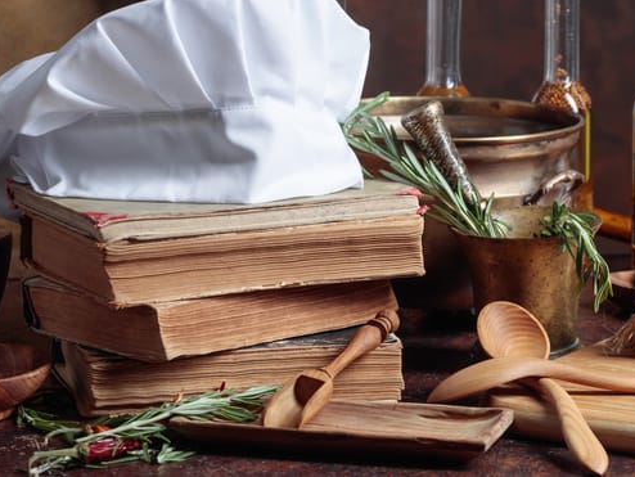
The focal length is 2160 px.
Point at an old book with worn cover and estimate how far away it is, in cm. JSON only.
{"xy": [210, 215], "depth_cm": 130.8}
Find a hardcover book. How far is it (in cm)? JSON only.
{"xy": [225, 257], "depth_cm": 131.3}
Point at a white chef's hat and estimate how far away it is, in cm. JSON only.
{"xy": [178, 102], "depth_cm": 136.0}
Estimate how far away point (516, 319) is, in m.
1.401
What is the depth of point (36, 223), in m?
1.382
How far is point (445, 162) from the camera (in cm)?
145.3
